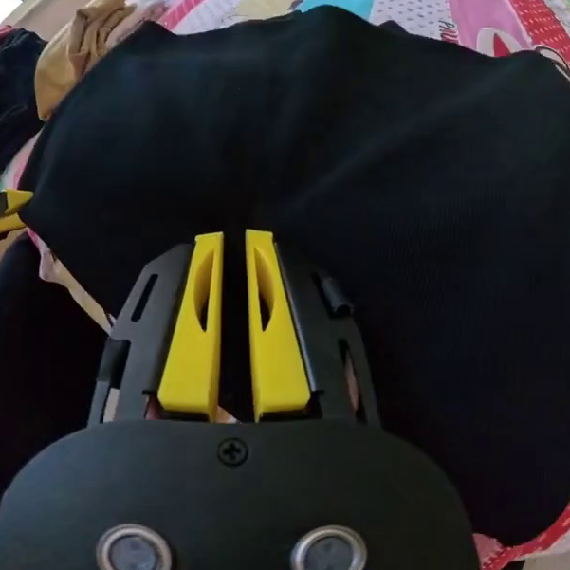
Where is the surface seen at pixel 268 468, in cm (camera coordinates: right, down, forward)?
(-0.2, 3.7, 4.7)

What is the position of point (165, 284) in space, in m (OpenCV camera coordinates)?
(-0.041, 0.000, 0.086)

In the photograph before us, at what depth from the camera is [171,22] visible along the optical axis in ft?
0.987

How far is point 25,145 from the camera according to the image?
12.85 inches

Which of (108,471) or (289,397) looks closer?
(108,471)

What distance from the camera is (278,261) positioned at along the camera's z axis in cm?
10.4

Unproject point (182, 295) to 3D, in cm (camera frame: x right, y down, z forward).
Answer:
(-3.4, 0.4, 8.4)

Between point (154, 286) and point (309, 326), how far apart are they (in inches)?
2.12

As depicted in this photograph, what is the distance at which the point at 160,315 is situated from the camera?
0.250 feet

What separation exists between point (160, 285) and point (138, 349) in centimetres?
2.6

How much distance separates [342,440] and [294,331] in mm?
35

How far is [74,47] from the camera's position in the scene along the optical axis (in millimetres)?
232

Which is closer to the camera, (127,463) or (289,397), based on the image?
(127,463)

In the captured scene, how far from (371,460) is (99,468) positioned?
0.056 meters

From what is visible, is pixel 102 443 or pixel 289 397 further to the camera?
pixel 289 397

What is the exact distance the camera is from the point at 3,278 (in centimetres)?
22.5

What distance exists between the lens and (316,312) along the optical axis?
8.6cm

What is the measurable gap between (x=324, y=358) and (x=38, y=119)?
0.677 metres

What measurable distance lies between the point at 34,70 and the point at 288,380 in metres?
0.752

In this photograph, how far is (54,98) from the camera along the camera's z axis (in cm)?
30.1

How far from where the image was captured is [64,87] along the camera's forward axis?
290 mm
